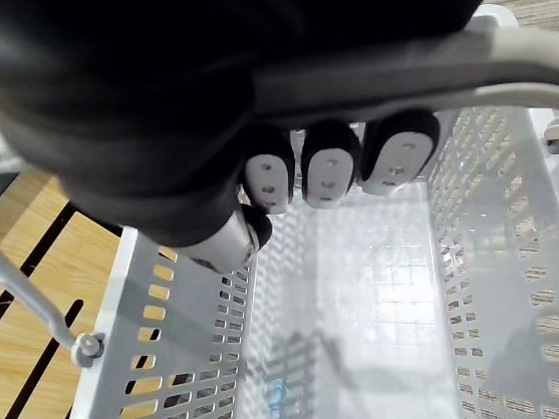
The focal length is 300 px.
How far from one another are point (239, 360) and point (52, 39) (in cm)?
33.9

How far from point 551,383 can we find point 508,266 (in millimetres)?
63

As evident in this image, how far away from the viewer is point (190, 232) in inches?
2.97

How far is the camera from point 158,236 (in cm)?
7.5

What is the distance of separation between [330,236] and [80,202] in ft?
1.059

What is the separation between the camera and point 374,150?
8.4cm

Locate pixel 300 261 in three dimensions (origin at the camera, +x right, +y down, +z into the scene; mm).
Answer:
(25, 62, 364)

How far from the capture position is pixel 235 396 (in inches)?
12.05

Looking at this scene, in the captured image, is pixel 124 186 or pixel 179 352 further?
pixel 179 352

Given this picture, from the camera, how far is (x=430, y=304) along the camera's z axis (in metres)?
0.308

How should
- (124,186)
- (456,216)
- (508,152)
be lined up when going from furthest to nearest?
(456,216) > (508,152) > (124,186)

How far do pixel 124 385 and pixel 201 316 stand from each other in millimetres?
92

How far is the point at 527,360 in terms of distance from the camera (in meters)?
0.157

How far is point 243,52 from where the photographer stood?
2.13 inches

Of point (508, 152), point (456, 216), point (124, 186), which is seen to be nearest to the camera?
point (124, 186)

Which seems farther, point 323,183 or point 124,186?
point 323,183

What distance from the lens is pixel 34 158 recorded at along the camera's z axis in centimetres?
5.4

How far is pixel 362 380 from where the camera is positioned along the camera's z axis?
294 mm

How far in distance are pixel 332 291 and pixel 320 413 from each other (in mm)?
119

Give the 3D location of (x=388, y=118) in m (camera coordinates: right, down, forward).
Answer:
(0.026, -0.022, 0.074)

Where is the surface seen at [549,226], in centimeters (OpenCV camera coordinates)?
(12.5, 0.8, 14.4)

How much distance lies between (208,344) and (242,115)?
10.09 inches
